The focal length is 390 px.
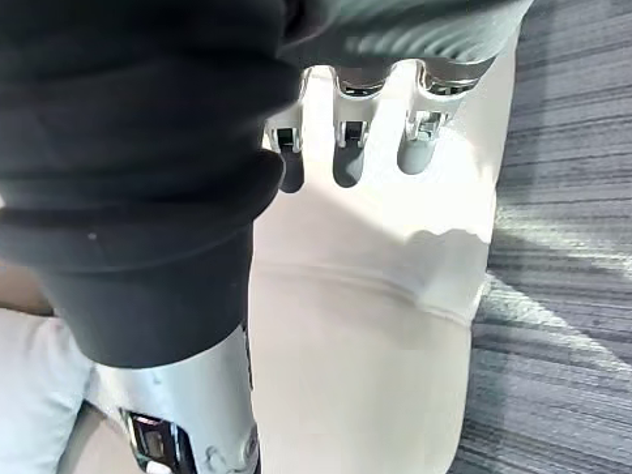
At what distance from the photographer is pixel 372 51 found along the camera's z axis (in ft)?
0.278

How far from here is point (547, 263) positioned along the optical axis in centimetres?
51.6

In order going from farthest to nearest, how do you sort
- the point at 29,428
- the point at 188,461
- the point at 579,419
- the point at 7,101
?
the point at 579,419 > the point at 29,428 > the point at 188,461 > the point at 7,101

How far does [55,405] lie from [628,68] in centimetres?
75.7

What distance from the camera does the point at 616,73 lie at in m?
0.535

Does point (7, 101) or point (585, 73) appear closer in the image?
point (7, 101)

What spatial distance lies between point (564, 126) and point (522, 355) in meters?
0.306

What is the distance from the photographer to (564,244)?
511 millimetres

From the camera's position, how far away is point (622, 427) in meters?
0.425

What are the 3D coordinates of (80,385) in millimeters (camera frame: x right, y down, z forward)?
(-226, 143, 355)

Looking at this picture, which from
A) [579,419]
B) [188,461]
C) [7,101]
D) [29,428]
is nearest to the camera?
[7,101]

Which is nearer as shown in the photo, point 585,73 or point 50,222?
point 50,222

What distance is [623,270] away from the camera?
0.469 meters

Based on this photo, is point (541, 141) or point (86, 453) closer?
point (86, 453)

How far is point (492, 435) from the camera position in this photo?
487 mm

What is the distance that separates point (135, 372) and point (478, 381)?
0.539 metres

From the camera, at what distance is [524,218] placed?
54.8 centimetres

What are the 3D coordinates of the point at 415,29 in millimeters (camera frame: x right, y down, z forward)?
(19, -40, 80)

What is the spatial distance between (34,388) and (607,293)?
0.612 m

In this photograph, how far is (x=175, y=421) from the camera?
6.9 centimetres

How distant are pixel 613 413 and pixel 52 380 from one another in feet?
1.887

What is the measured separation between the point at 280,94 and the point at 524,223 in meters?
0.561

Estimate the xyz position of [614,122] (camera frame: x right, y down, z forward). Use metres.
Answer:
(0.367, -0.141, 0.520)
